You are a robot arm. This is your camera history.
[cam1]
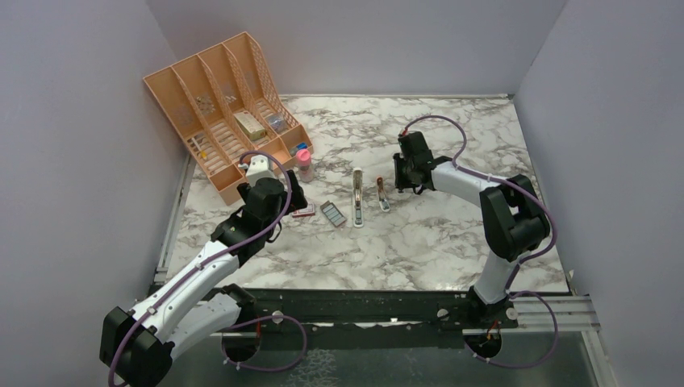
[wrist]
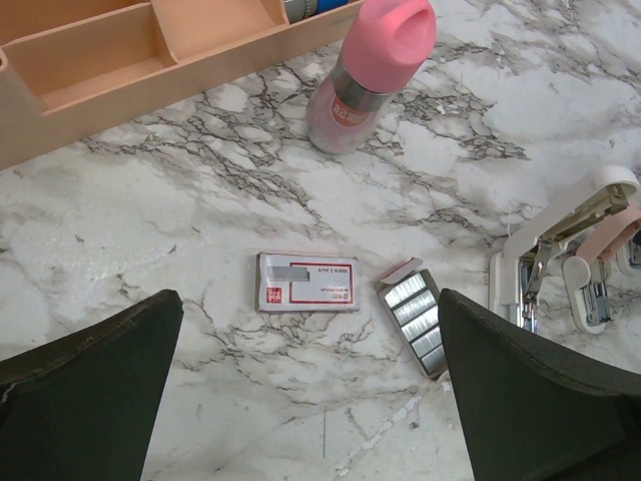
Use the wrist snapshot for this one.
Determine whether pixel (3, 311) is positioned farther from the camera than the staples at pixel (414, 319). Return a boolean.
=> False
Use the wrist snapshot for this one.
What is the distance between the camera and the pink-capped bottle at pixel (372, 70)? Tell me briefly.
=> Roughly 22.3 centimeters.
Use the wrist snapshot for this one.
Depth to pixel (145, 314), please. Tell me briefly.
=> Around 11.9 centimeters.
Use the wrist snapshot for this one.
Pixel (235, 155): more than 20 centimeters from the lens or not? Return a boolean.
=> True
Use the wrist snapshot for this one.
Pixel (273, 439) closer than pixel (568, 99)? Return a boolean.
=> True
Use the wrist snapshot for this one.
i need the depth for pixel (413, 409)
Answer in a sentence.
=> The camera is 30.7 centimeters from pixel (413, 409).
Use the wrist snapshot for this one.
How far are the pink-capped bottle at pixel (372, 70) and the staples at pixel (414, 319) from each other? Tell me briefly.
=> About 17.5 centimeters, straight-line.
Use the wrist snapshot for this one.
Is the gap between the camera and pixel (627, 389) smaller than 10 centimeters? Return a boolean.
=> True
